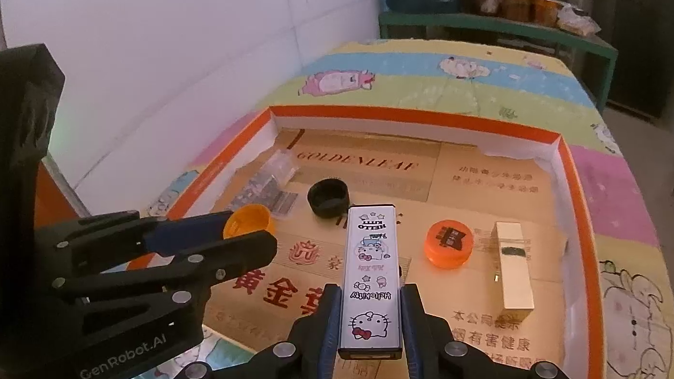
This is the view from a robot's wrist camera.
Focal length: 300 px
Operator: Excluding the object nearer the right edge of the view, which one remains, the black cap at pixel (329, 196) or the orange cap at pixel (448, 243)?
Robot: the black cap
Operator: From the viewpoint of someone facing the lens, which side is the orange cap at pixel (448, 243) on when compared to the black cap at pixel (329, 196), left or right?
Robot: left
